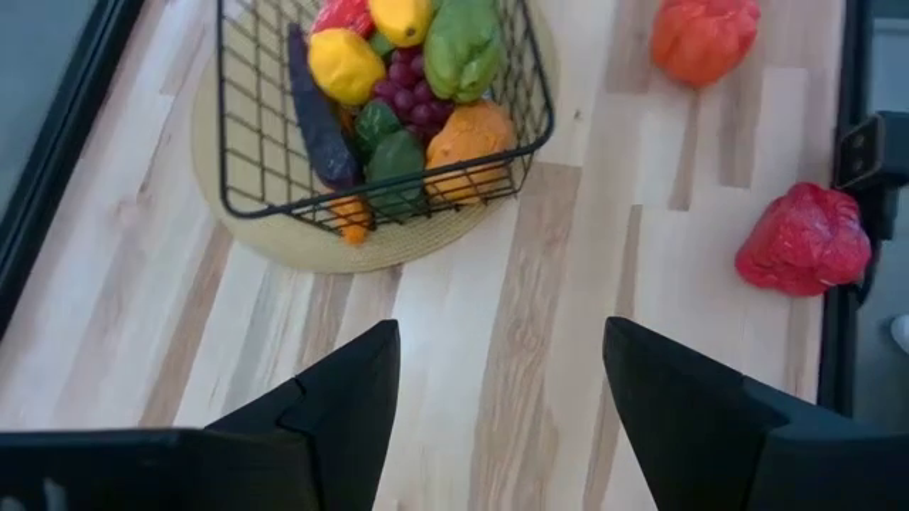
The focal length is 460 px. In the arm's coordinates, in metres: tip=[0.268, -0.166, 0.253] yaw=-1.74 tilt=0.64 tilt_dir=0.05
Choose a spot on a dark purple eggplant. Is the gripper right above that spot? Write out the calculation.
Dark purple eggplant: at (335, 165)
Where the gripper would land: (525, 374)
Gap right in the picture ≈ -0.142 m
Gap up in the picture ≈ 0.158 m
Picture right, in the arm's axes = (cos(yaw), sin(yaw)) = (cos(-1.74), sin(-1.74)) = (-0.168, -0.986)
Picture up, in the arm's axes = (-sin(yaw), cos(yaw)) = (0.986, -0.168)
Move = gap right × picture right + gap up × picture up = -0.142 × (-0.168, -0.986) + 0.158 × (0.986, -0.168) = (0.180, 0.113) m
Goal = tip + move = (0.268, -0.166) + (0.180, 0.113) = (0.448, -0.053) m
Distance to move = √(0.180² + 0.113²) = 0.213 m
Lined up (within 0.02 m)? 0.213 ≥ 0.02, so no
